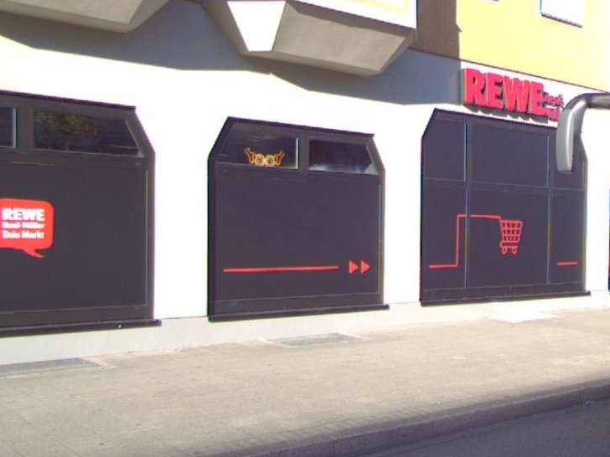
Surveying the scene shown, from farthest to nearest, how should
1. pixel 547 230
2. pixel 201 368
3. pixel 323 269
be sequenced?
pixel 547 230 > pixel 323 269 > pixel 201 368

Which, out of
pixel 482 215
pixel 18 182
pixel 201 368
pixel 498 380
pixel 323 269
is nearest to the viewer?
pixel 498 380

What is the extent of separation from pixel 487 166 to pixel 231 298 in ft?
17.0

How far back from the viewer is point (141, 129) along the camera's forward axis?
9955 mm

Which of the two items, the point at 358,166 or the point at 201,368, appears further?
the point at 358,166

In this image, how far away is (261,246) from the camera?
10976 mm

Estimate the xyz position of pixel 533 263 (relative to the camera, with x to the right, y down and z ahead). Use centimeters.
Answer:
(399, 58, 1418)

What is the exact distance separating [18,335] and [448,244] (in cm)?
661

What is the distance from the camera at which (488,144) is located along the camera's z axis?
531 inches

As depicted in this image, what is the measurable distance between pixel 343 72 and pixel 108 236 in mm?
4020

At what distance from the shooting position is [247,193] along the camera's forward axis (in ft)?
35.4

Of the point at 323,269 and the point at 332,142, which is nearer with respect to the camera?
the point at 323,269

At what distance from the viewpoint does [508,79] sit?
13515 mm

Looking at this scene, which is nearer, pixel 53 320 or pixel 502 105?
pixel 53 320

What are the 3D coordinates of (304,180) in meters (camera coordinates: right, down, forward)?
(0.01, -0.62, 11.34)

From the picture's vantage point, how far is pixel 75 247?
9.50 m

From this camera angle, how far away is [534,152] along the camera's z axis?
14.2m

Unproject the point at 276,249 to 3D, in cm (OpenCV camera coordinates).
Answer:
(-37, 27, 1106)

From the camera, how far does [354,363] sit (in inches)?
351

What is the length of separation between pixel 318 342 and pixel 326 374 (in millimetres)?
2066

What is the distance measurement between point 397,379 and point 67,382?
3095 millimetres

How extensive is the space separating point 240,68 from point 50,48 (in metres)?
2.33

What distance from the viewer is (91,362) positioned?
29.4 feet
